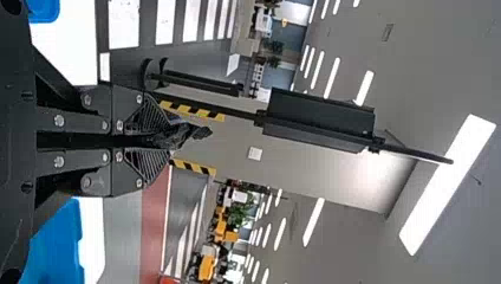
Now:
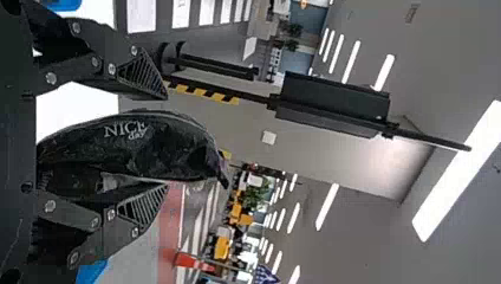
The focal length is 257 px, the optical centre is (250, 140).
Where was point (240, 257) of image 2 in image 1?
[225, 276]
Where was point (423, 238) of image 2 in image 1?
[411, 252]
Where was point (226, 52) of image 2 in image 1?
[209, 68]
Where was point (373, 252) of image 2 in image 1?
[362, 267]
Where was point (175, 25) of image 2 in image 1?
[158, 41]
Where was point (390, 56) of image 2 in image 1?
[369, 72]
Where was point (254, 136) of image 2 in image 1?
[241, 153]
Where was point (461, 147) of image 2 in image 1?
[443, 160]
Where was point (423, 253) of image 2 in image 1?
[412, 267]
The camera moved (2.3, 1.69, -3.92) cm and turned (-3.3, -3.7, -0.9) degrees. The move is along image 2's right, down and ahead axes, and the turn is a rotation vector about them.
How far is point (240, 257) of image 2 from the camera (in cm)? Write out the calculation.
Same point in image 1: (225, 276)
Lens distortion: small
Without the rotation = (225, 276) rotated by (3.3, 3.7, 0.9) degrees = (240, 257)
Parallax in x = 240 - 240 = 0 px, too small to triangulate
Estimated depth ≈ 1070.0 cm
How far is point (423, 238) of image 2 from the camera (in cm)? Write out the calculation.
Same point in image 1: (411, 252)
Lens distortion: small
Without the rotation = (411, 252) rotated by (3.3, 3.7, 0.9) degrees = (429, 242)
Parallax in x = 429 - 423 = 6 px, too small to triangulate
Estimated depth ≈ 217.4 cm
